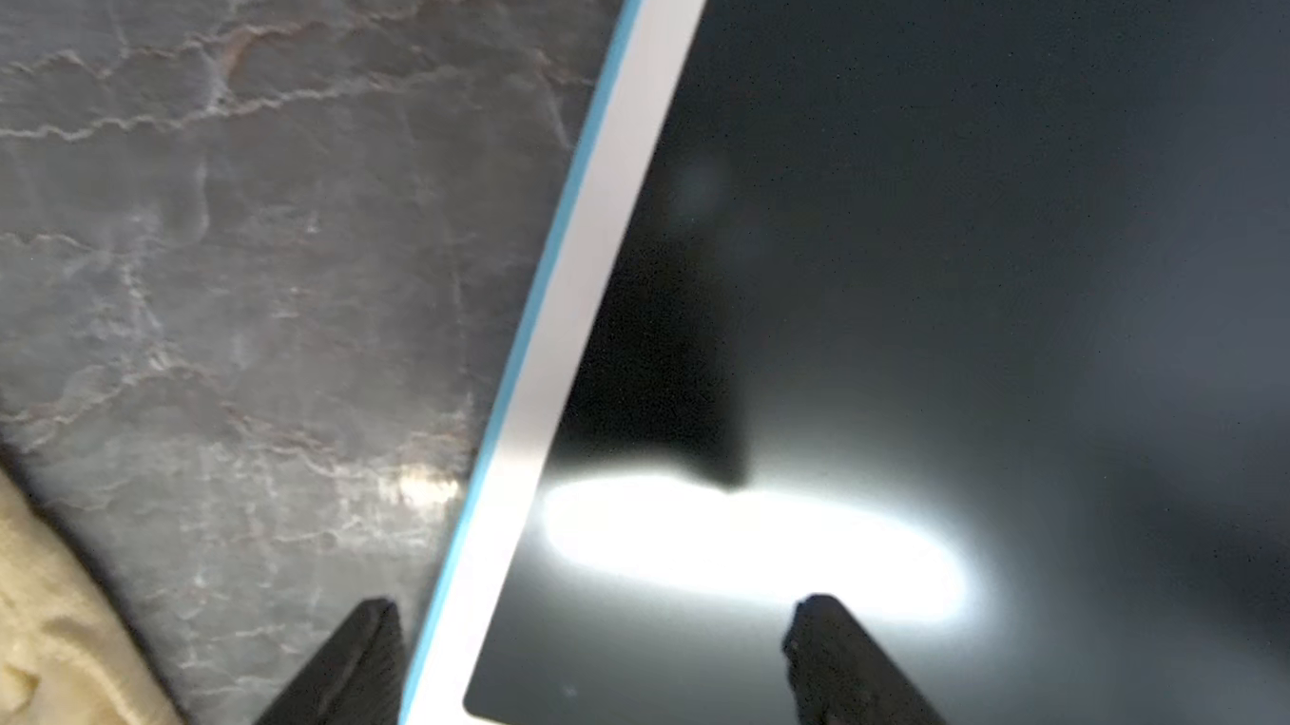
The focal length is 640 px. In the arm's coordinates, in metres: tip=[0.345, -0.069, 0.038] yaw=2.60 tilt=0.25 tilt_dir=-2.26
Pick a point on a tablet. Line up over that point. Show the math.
Tablet: at (1006, 337)
Spot straight below the gripper: (575, 534)
Offset right in the picture ≈ 0.073 m
Offset up in the picture ≈ 0.036 m
Picture right, in the arm's axes = (cos(yaw), sin(yaw)) = (cos(2.60), sin(2.60)) = (-0.857, 0.516)
Picture up, in the arm's axes = (-sin(yaw), cos(yaw)) = (-0.516, -0.857)
Move = offset right × picture right + offset up × picture up = 0.073 × (-0.857, 0.516) + 0.036 × (-0.516, -0.857) = (-0.081, 0.007) m
Goal = tip + move = (0.345, -0.069) + (-0.081, 0.007) = (0.264, -0.062) m
Distance to move = √((-0.081)² + 0.007²) = 0.081 m
Already lined up (within 0.02 m)? 0.081 ≥ 0.02, so no
